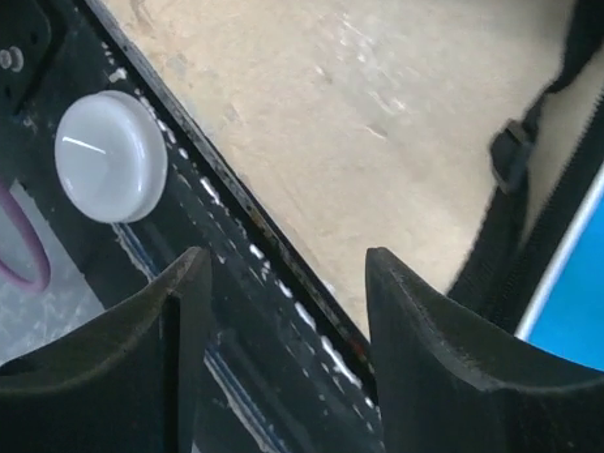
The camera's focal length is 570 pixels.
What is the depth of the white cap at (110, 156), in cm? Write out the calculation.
True size ≈ 6.4 cm
Endpoints: (110, 90), (110, 222)
Size in the image = 222 − 90 = 132 px
Depth = focal length × true size ÷ size in the image = 570 × 6.4 ÷ 132 = 27.6 cm
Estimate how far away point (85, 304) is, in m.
0.323
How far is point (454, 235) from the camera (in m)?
0.206
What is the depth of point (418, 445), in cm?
9.1
